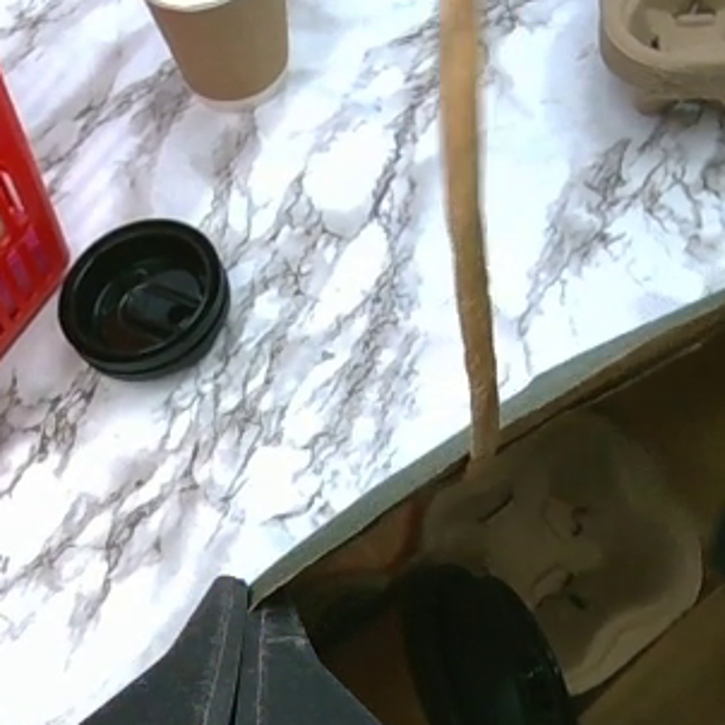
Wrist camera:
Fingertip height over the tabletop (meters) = 0.293
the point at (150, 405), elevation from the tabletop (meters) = 0.000
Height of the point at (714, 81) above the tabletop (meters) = 0.049
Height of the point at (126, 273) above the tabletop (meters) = 0.017
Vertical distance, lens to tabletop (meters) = 0.436
